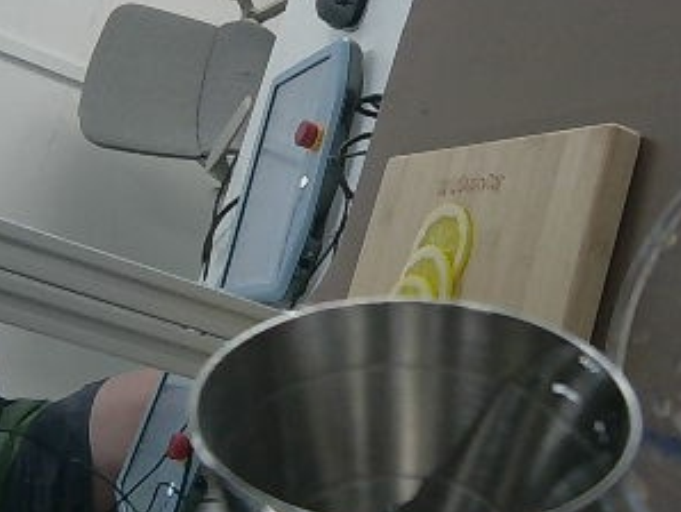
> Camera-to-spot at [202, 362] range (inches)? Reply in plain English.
Approximately 27.9 inches.
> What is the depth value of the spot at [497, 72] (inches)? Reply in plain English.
I'd say 25.5 inches.
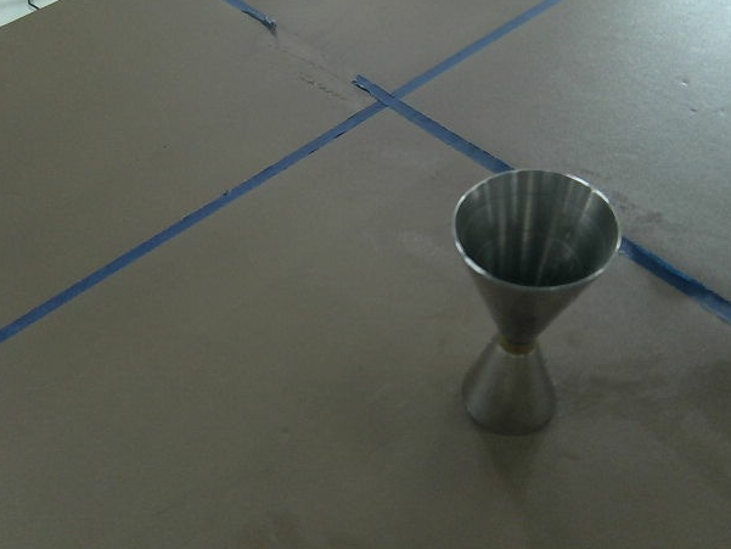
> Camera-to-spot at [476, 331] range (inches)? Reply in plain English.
Approximately 11.1 inches.
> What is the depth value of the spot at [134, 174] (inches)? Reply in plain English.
I'd say 15.6 inches.
